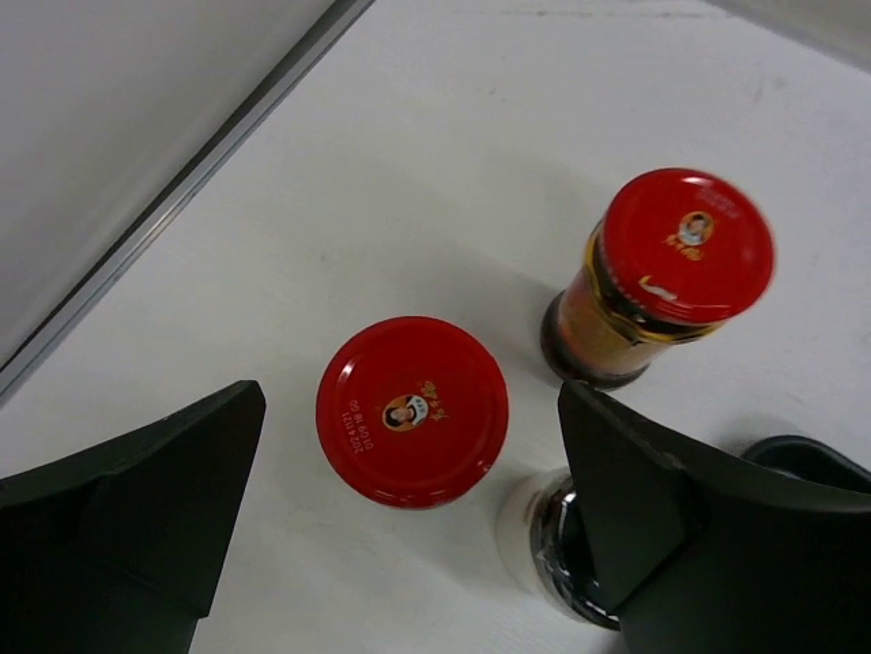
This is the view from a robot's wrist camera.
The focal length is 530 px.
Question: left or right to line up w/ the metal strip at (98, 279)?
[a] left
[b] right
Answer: [a] left

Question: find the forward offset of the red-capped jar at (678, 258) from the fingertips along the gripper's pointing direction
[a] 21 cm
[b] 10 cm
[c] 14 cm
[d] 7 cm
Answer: [d] 7 cm

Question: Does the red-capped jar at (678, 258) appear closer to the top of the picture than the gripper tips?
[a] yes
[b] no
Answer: [a] yes

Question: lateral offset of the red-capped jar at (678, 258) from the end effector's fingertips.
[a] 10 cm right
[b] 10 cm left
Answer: [a] 10 cm right

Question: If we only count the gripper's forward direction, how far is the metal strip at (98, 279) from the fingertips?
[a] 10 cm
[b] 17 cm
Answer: [b] 17 cm

